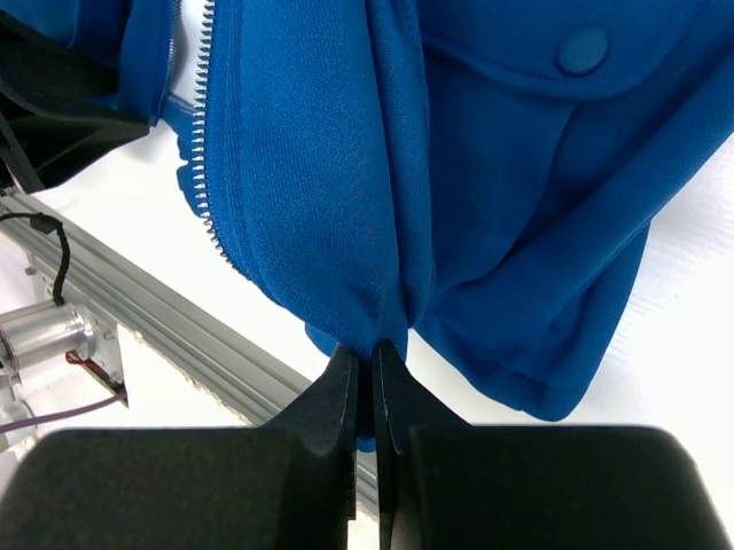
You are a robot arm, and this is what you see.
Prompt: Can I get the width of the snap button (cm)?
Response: 1.4 cm

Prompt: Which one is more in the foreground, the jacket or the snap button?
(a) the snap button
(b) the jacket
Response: a

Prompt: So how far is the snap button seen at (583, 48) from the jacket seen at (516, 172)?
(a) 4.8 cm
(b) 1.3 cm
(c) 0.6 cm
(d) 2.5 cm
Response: a

